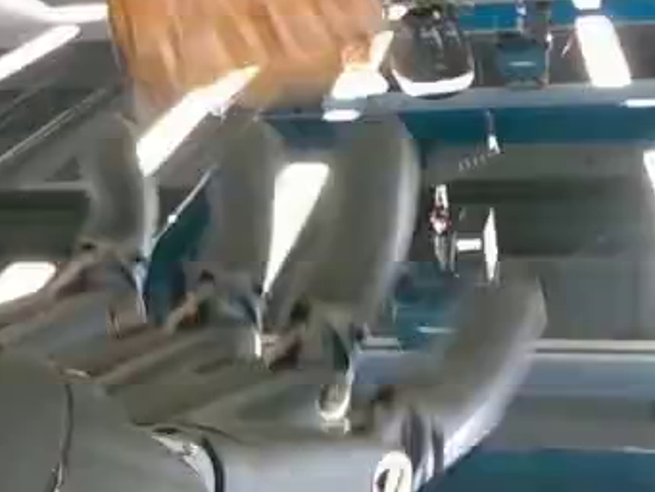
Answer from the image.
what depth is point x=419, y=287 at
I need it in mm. 2260 millimeters
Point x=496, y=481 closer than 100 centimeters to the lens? no
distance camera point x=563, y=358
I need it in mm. 2359 millimeters
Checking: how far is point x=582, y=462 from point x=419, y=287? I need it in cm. 60.5 centimeters
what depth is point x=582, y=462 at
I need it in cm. 211.7 centimeters
